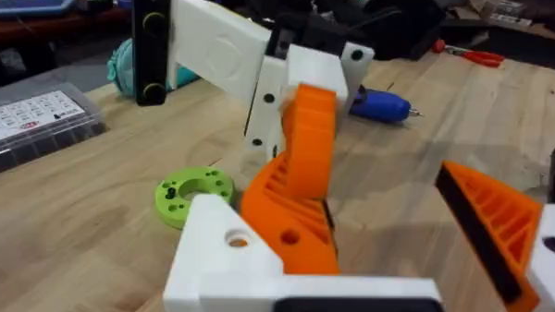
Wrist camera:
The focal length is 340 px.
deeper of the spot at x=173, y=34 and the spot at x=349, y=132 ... the spot at x=349, y=132
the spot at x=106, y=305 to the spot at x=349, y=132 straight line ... 391 mm
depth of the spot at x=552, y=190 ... 425 mm
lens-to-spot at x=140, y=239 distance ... 352 mm
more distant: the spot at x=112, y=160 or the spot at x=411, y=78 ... the spot at x=411, y=78
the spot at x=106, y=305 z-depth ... 295 mm
